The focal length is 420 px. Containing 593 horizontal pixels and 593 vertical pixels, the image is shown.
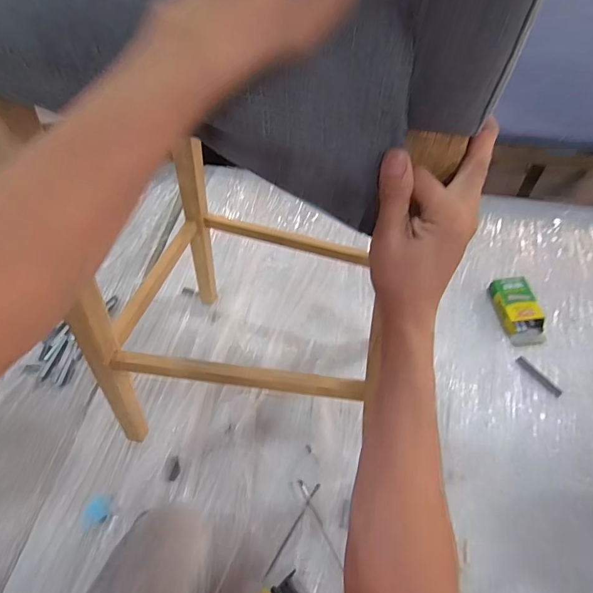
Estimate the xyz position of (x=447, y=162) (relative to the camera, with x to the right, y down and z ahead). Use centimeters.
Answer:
(11.5, -10.2, 32.0)

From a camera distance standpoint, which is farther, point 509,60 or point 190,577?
point 190,577

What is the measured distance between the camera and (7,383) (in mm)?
881

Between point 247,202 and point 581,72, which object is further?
point 581,72

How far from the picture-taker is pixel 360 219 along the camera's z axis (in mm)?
317

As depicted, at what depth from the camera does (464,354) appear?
902 mm

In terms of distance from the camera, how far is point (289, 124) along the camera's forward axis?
0.292 m

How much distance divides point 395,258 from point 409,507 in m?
0.178

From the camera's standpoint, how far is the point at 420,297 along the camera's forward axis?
307mm

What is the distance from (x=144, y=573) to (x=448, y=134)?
25.82 inches

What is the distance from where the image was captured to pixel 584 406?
83.6 cm

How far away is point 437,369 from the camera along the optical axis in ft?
2.888

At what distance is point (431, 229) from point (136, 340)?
81.9cm

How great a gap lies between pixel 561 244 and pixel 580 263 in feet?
0.201

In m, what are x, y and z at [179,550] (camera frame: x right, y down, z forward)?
(-0.172, 0.372, 0.617)

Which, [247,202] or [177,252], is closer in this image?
[177,252]

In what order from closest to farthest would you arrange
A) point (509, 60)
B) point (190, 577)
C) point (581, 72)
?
point (509, 60)
point (190, 577)
point (581, 72)

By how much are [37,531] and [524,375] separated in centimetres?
98.0

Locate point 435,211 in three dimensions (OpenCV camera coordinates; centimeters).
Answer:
(9.8, -6.0, 29.6)

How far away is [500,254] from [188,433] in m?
0.837

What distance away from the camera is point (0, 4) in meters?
0.269

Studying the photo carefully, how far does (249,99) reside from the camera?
0.932 ft

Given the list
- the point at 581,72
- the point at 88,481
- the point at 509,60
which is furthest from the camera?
the point at 581,72
